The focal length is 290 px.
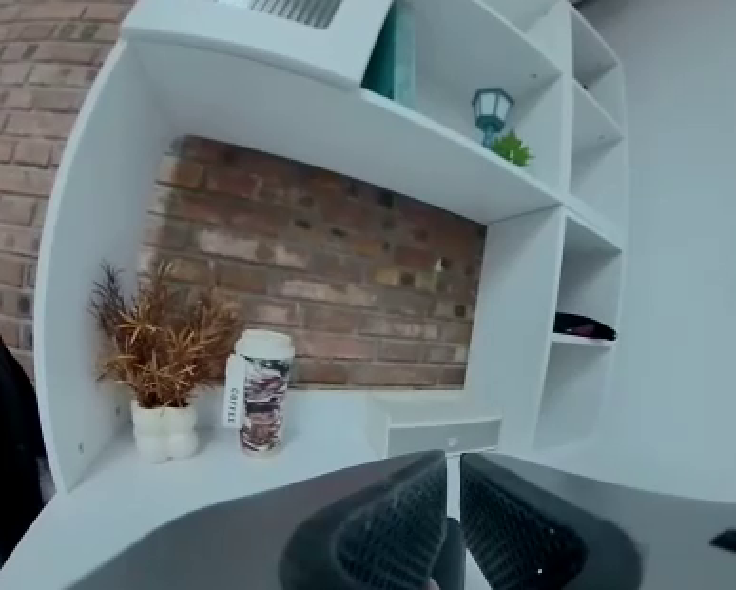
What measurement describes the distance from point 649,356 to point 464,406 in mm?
453

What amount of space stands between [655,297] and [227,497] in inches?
34.61

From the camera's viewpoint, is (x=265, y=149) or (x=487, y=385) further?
(x=487, y=385)

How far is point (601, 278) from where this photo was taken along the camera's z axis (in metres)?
0.559

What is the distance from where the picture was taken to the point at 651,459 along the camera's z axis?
1.222 feet

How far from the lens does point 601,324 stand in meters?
0.477

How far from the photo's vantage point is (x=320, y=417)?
1.769 ft

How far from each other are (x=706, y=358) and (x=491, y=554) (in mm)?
703

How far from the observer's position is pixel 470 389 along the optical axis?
24.04 inches

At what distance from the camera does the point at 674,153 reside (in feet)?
1.368

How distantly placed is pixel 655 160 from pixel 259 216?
3.115ft

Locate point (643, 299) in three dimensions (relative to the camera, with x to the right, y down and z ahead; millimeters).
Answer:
(631, 2, 470)

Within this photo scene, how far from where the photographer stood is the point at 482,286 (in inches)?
24.93

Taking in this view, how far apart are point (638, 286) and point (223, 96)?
0.885 m

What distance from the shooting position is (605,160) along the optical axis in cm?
58.0

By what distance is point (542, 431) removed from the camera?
0.551 m

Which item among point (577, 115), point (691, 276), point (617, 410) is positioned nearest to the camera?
point (691, 276)

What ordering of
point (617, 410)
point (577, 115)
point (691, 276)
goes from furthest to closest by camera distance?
point (577, 115) > point (617, 410) > point (691, 276)

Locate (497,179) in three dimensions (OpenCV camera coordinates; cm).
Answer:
(20.8, -19.9, 43.3)

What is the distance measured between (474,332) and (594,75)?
92.7 centimetres

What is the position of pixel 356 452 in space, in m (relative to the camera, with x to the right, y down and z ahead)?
(-0.030, 0.269, 0.465)

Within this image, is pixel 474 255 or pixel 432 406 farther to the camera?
pixel 474 255
